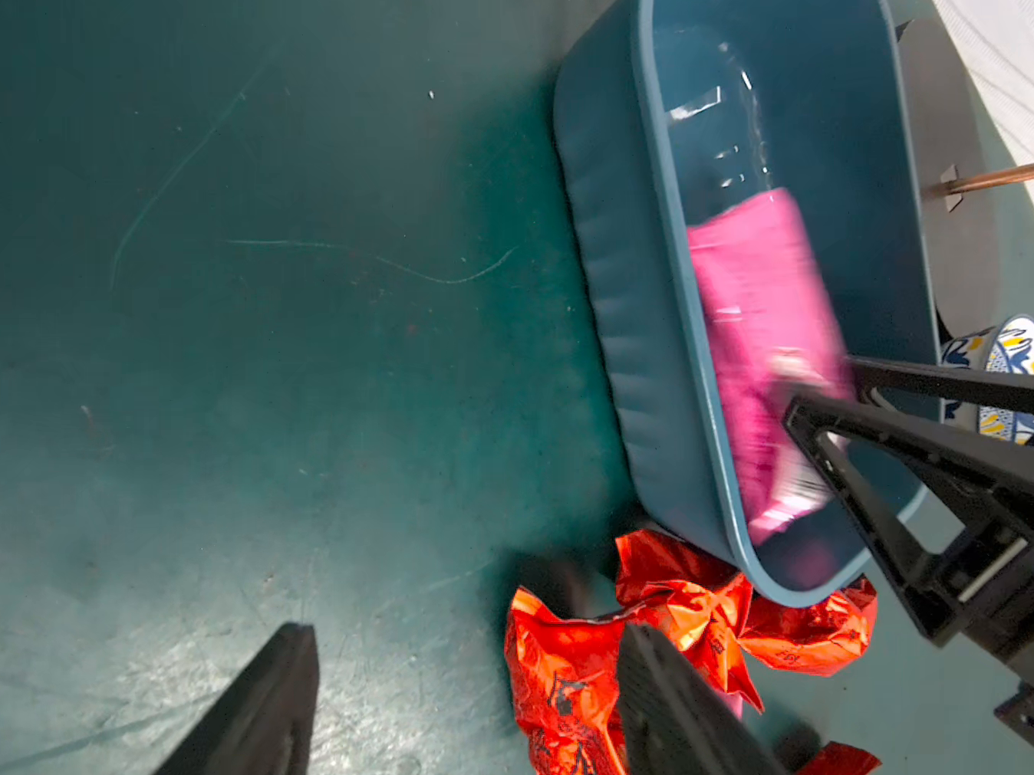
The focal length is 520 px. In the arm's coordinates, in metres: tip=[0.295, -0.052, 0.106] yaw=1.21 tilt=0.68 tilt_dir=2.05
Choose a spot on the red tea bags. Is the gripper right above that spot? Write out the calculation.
Red tea bags: pixel (564, 692)
Spot straight below the gripper: (342, 531)
Gap right in the picture ≈ 0.070 m
Gap up in the picture ≈ -0.056 m
Picture right, in the arm's axes = (cos(yaw), sin(yaw)) = (cos(1.21), sin(1.21)) = (0.353, 0.936)
Picture up, in the arm's axes = (-sin(yaw), cos(yaw)) = (-0.936, 0.353)
Move = gap right · picture right + gap up · picture up = 0.070 · (0.353, 0.936) + (-0.056) · (-0.936, 0.353) = (0.077, 0.046) m
Goal = tip + move = (0.295, -0.052) + (0.077, 0.046) = (0.372, -0.006) m
Length of the move = √(0.077² + 0.046²) = 0.090 m
Lined up (within 0.02 m)? 0.090 ≥ 0.02, so no
